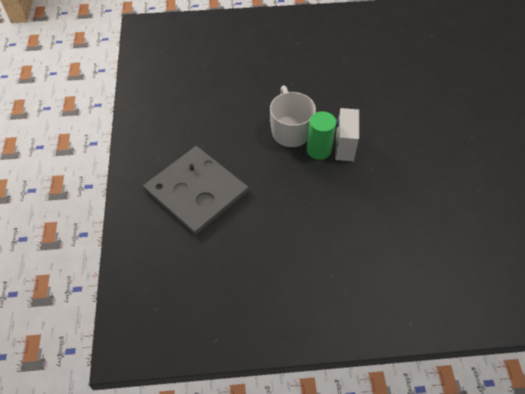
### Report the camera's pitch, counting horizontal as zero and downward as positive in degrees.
55

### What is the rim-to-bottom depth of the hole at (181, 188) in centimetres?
0.3

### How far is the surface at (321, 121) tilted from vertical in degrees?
90

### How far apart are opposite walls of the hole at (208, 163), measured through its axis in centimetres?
1.7

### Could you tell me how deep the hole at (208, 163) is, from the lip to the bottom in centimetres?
0.3

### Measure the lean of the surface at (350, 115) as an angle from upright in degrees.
90

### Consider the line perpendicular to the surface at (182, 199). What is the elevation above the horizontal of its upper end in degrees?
89

